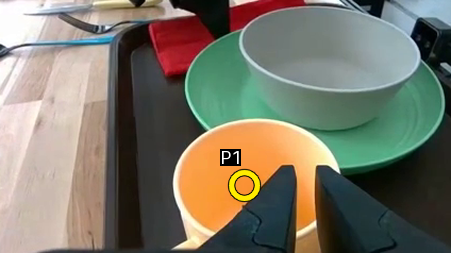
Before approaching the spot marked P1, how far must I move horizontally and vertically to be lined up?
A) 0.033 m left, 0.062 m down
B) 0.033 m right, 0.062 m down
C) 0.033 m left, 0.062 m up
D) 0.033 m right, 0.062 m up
A
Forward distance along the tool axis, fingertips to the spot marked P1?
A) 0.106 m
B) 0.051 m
A
